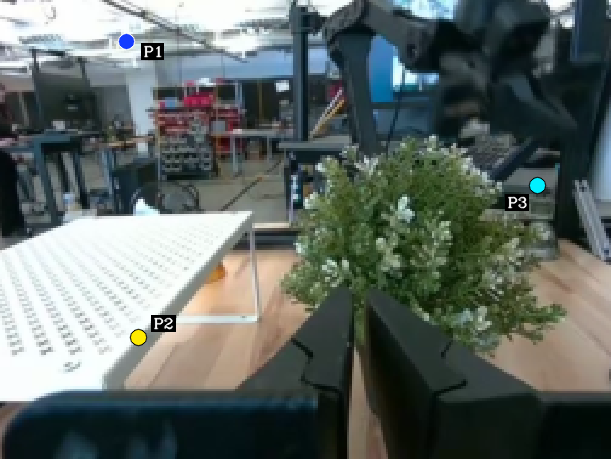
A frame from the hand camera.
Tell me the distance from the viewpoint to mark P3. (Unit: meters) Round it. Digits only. 0.8
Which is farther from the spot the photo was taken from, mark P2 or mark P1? mark P1
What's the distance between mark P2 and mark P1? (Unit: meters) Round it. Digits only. 4.4
